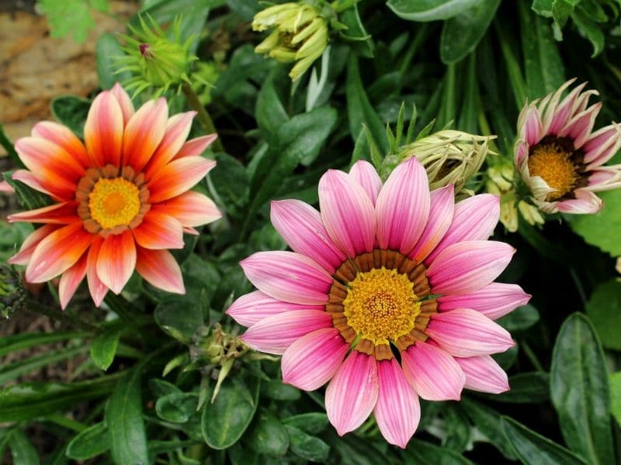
[INFO] the pink gazania flower at (x=383, y=297) width across: 8 cm
[INFO] width of the yellow disc floret at (x=381, y=305): 2 cm
